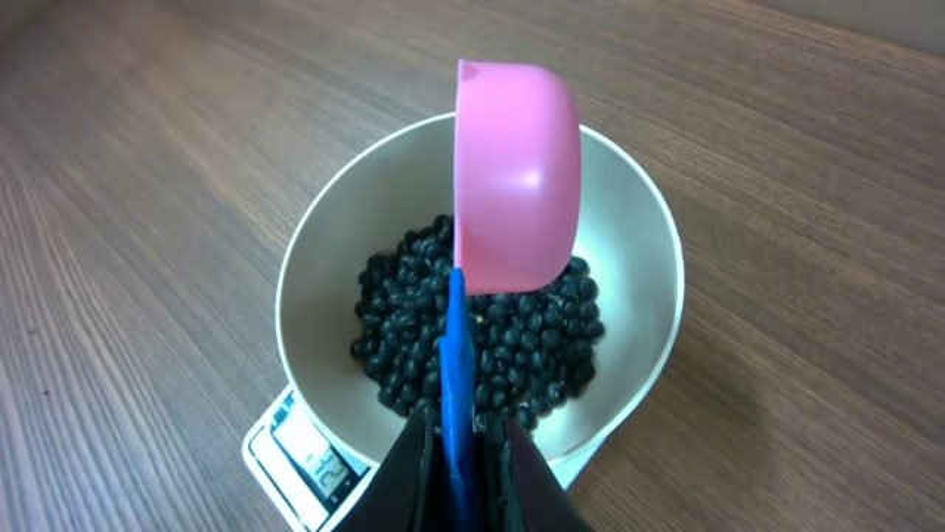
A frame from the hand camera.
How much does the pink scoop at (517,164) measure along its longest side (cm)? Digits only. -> 6.7
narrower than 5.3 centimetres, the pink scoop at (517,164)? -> yes
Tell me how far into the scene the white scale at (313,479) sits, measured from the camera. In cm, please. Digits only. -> 25.4
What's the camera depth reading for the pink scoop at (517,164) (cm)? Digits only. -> 12.7
